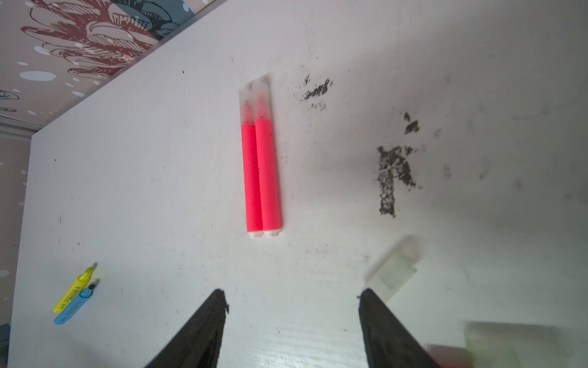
How far does the hand need to go straight ahead to be even with the blue pen at <78, 302>, in inches?
5.6 inches

Should you shift left or right to be lined up with the blue pen at <78, 302>?
left

What vertical jog, in the tool frame, puts the fingertips in line with the blue pen at <78, 302>, in inches?
down 8.1 inches

